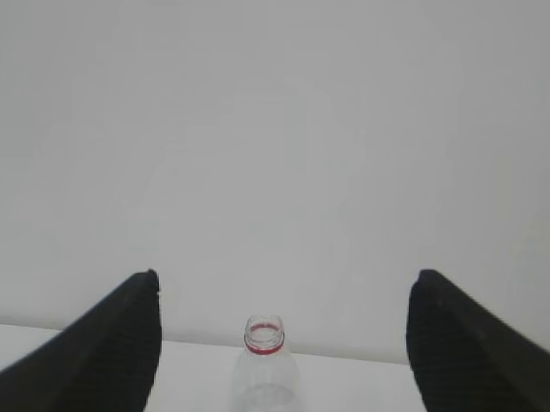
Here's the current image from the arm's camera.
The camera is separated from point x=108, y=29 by 0.478 meters.
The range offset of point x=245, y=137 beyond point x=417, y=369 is 0.411 meters.
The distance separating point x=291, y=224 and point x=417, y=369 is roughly 0.461 meters.
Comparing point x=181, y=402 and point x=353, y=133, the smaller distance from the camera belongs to point x=353, y=133.
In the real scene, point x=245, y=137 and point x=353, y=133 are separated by 0.117 meters, point to point.
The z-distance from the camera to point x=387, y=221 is 0.550 meters.
